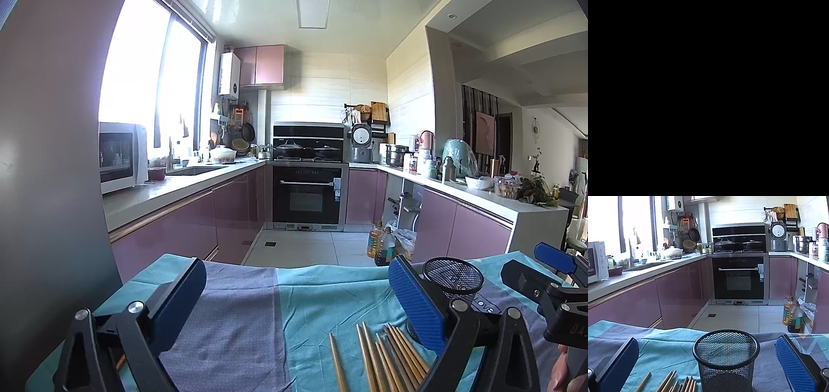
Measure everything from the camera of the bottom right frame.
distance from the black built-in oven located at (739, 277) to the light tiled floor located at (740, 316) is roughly 0.58 m
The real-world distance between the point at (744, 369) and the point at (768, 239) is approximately 2.64 m.
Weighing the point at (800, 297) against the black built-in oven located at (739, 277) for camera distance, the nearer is the point at (800, 297).
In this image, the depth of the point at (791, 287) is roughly 2.21 m.
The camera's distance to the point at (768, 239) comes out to 2.47 m.
